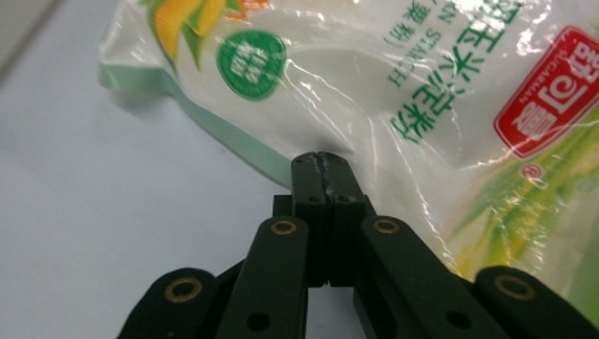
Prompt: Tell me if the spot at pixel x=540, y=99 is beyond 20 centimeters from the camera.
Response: no

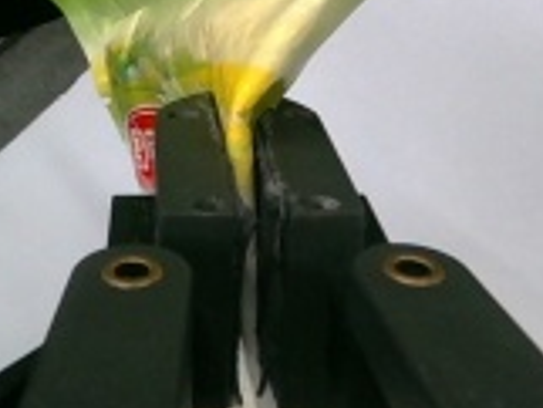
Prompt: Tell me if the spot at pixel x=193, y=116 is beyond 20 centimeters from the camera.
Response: no

